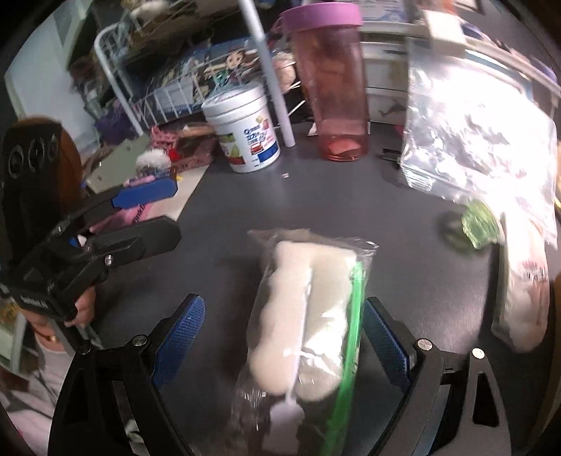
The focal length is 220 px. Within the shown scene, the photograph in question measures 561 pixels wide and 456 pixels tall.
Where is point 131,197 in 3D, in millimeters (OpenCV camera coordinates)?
(-126, -35, 148)

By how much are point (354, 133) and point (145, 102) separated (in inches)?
15.91

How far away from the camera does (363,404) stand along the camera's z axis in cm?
8.8

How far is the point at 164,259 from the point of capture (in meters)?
0.195

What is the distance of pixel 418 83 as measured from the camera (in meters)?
0.142

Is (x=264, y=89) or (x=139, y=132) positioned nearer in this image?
(x=264, y=89)

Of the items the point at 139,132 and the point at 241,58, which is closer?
the point at 241,58

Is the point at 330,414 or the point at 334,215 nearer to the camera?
the point at 330,414

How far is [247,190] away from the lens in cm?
22.6

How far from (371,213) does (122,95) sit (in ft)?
1.654

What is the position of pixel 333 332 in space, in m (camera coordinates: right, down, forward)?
(0.023, 0.040, 0.086)

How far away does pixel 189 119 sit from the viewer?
0.980ft

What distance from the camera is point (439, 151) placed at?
15.1 centimetres

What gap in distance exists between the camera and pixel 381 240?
0.149 meters

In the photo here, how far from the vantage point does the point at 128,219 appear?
0.712 feet

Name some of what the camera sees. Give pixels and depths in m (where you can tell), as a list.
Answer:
- white soft pack (522,298)
- green zip strip (353,339): 0.085 m

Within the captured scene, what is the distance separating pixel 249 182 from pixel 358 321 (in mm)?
189

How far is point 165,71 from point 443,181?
1.566 feet
